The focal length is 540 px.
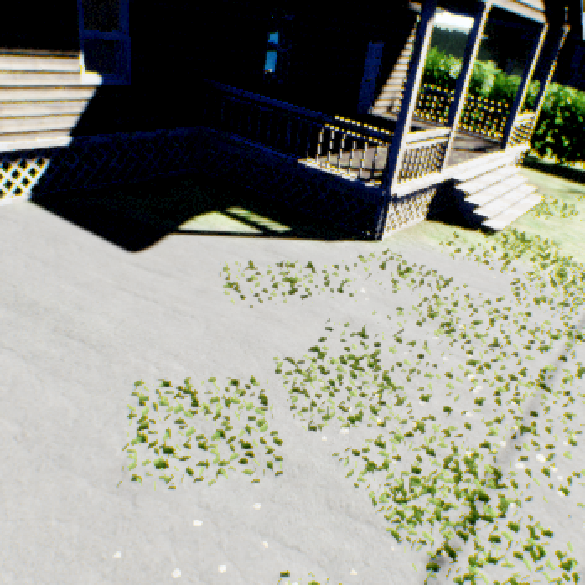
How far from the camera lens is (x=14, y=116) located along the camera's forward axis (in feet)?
30.9

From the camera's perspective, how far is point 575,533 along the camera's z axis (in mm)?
4770

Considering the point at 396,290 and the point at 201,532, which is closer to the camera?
the point at 201,532

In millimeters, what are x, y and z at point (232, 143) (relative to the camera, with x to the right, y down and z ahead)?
(-1251, -3215, 12149)

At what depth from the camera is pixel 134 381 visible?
6050 millimetres

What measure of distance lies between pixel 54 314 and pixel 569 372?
275 inches

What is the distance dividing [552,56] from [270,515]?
1724 cm

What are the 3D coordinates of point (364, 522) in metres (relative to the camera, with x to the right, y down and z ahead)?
(0.66, 2.08, 4.66)

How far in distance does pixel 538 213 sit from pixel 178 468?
1262 cm

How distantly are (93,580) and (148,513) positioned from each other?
669 millimetres

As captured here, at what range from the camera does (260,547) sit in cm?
433

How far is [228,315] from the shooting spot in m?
7.54

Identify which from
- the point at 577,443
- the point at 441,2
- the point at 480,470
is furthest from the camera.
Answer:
the point at 441,2

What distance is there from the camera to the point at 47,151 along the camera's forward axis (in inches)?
401

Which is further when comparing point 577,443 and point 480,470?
point 577,443

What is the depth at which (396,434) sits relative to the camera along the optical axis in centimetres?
565

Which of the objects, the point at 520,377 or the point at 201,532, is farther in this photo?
the point at 520,377

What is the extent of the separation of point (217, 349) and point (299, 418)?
1.55 meters

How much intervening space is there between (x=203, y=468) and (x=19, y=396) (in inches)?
82.8

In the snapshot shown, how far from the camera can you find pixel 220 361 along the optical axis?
21.6 ft

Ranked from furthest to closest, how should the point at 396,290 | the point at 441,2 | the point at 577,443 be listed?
the point at 441,2 > the point at 396,290 > the point at 577,443

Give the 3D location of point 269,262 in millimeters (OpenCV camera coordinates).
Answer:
(-353, -476, 9281)

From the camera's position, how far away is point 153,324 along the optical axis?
23.3 ft
